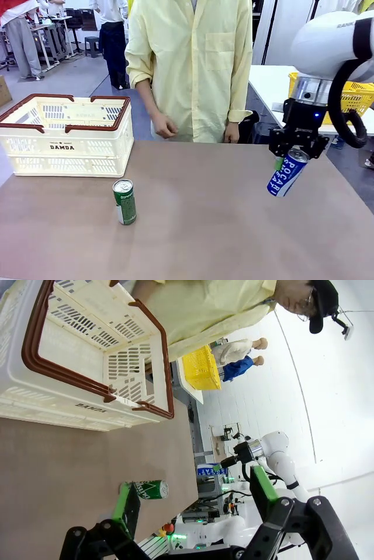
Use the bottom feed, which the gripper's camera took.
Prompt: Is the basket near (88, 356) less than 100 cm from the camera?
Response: Yes.

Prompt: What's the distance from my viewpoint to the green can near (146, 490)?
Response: Somewhere near 53.9 cm.

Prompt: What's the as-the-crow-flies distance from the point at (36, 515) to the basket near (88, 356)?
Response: Roughly 42.2 cm in a straight line.

